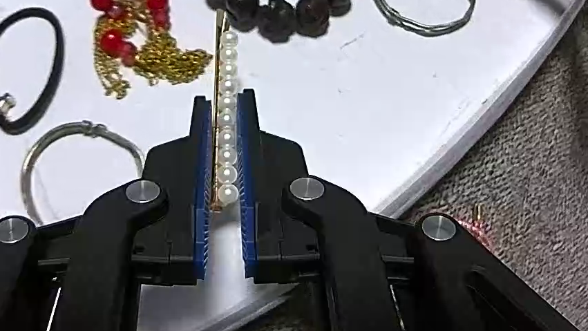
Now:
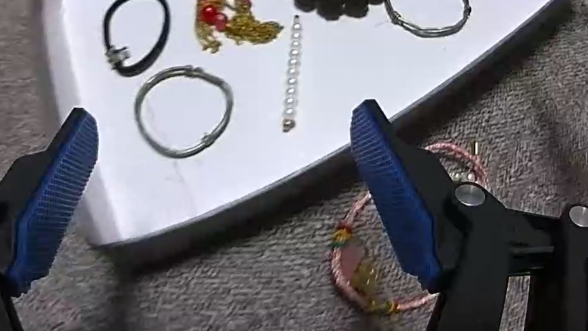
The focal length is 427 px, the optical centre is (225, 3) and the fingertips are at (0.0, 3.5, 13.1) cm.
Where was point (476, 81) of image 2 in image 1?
[492, 125]
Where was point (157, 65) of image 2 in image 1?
[47, 119]
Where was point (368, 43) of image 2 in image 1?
[332, 74]
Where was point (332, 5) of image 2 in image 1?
[279, 23]
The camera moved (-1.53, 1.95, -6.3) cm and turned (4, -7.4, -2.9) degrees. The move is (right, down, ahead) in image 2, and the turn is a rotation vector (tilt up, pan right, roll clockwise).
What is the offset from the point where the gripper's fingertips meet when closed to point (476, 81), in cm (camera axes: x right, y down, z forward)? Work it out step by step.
In image 1: (492, 125)
Lens distortion: large, but it mostly cancels out here
Corrected for the turn = (492, 125) rotated by (-4, 7.4, 2.9) degrees = (576, 189)
Disparity in y = 189 - 81 = 108 px
Pixels from centre = 189 - 3 = 186 px
Depth = (focal length × move down - pixels from centre × move ahead) / disparity = (427 × 1.95 - 186 × (-6.3)) / 108 = (832.65 - (-1171.8)) / 108 = 2004.45 / 108 = 18.6 cm
Right of the camera ≈ 12.7 cm
Down from the camera ≈ 3.9 cm
Offset = (right, down, depth) - fingertips = (12.7, 3.9, 18.6) - (0.0, 3.5, 13.1) = (12.7, 0.4, 5.5) cm
Would closing now pinch that exact spot? no
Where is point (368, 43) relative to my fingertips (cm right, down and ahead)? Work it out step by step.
In image 1: (332, 74)
Lens distortion: small
Corrected for the turn = (332, 74) rotated by (-4, 7.4, 2.9) degrees = (390, 116)
Disparity in y = 116 - 43 = 73 px
Pixels from centre = 116 - 3 = 113 px
Depth = (focal length × move down - pixels from centre × move ahead) / disparity = (427 × 1.95 - 113 × (-6.3)) / 73 = (832.65 - (-711.9)) / 73 = 1544.55 / 73 = 21.2 cm
Right of the camera ≈ 7.4 cm
Down from the camera ≈ 2.1 cm
Offset = (right, down, depth) - fingertips = (7.4, 2.1, 21.2) - (0.0, 3.5, 13.1) = (7.4, -1.4, 8.1) cm
Would closing now pinch that exact spot? no
